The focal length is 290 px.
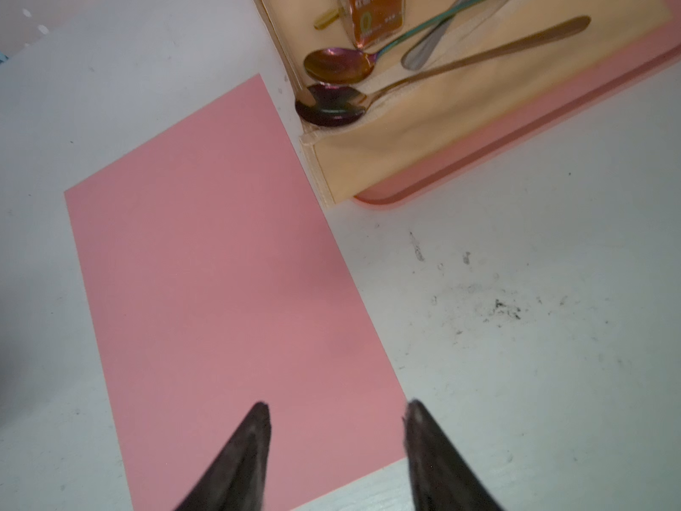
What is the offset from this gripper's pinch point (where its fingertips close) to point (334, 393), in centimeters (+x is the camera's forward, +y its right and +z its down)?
(9.9, -0.3, 3.7)

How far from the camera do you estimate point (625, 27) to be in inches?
7.60

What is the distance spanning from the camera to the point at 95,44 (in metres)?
0.28

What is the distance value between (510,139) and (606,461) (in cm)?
18.8

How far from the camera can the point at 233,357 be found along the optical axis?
0.21 m

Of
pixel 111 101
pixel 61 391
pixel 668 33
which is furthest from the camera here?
pixel 111 101

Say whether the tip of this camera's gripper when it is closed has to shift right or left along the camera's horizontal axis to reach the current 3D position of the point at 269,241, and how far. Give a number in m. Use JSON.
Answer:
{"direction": "left", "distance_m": 0.054}

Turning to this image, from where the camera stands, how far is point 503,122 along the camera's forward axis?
19.9 centimetres

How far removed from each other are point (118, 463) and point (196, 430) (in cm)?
6.7

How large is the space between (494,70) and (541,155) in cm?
6.6

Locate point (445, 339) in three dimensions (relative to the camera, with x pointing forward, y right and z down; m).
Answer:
(0.189, 0.069, 0.051)

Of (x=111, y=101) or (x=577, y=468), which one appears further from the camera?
(x=111, y=101)

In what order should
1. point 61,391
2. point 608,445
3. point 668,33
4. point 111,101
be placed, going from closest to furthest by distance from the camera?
1. point 608,445
2. point 668,33
3. point 61,391
4. point 111,101

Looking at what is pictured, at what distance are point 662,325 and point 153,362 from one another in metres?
0.34

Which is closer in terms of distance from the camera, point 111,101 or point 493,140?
point 493,140

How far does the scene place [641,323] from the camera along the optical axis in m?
0.17

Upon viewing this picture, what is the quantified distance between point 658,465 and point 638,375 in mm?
44

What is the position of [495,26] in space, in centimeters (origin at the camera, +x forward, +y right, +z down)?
(21.0, 11.3, -15.7)

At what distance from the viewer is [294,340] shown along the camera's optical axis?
0.20 meters

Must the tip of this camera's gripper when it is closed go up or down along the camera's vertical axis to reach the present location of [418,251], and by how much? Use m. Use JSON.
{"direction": "up", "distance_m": 0.053}

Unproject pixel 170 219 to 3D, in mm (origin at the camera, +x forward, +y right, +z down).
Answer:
(237, -143, -28)

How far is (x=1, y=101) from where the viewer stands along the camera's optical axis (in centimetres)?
29.4

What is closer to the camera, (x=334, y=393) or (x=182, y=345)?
(x=334, y=393)

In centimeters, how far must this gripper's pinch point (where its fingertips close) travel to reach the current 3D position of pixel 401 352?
10.6

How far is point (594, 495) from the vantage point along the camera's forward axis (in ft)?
0.54

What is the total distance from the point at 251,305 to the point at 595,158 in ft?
0.84

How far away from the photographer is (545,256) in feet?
0.62
